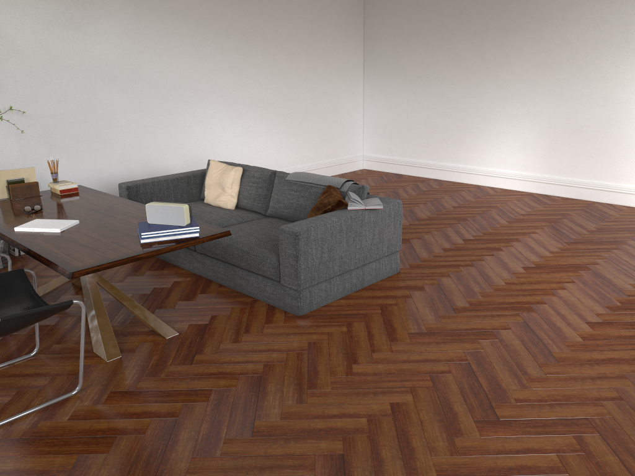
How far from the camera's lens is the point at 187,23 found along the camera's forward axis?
672 centimetres

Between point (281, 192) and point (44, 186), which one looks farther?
point (44, 186)

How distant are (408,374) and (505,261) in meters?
2.24

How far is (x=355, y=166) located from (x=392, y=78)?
1.58m

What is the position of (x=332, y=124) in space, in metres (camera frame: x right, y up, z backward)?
(0.24, 2.03, -8.90)

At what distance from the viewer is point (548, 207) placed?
6.81 meters

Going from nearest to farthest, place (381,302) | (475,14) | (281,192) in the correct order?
(381,302) < (281,192) < (475,14)

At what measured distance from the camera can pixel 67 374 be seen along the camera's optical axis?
10.8 ft

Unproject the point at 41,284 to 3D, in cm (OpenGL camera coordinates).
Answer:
(-236, -29, -470)

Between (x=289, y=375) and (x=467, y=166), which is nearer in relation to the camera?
(x=289, y=375)

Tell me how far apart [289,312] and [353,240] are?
76cm

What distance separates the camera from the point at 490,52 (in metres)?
7.60

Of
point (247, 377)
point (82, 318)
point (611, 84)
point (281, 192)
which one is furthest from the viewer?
point (611, 84)

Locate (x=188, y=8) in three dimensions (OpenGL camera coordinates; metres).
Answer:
(-1.57, 2.93, -6.69)

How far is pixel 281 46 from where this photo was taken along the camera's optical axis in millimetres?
7825

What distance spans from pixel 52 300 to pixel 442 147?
20.0 feet

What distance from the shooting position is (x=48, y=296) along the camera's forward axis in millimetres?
4440

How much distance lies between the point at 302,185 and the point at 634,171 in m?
4.37

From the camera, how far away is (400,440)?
2.65 metres

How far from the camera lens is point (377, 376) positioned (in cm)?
320

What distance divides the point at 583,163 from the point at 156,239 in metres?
5.91

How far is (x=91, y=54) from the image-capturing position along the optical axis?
5984mm

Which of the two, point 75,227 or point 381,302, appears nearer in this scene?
point 75,227
